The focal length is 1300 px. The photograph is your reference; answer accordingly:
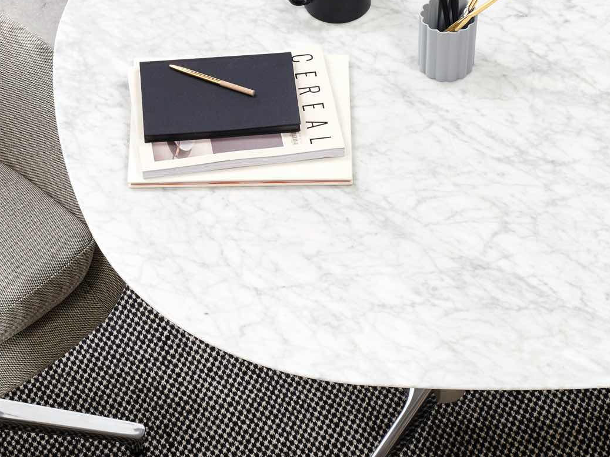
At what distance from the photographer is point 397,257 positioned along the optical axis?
4.80 ft

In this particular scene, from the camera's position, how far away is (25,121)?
185cm

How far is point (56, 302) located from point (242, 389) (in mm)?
503

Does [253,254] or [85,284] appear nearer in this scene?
[253,254]

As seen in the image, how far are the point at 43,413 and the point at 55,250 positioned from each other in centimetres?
39

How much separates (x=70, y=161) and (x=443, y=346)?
51 cm

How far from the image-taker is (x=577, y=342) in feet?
4.54

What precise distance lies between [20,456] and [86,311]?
0.42 metres

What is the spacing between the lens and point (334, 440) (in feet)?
7.02

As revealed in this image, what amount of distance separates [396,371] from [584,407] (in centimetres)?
92

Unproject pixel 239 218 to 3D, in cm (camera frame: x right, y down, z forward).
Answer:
(-8, -1, 151)

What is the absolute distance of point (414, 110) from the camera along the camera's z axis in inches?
63.9

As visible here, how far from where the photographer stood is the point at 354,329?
139cm

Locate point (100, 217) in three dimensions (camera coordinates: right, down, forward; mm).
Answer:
(-239, -13, 1501)

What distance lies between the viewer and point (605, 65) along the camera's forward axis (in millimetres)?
1676

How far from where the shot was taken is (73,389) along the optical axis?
221cm

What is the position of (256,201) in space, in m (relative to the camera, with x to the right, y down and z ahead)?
(-0.06, -0.03, 1.53)

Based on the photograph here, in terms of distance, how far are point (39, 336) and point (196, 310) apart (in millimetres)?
454

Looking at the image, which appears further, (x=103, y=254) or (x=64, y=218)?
(x=64, y=218)

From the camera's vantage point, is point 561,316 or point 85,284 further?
point 85,284

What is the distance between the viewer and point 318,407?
85.8 inches
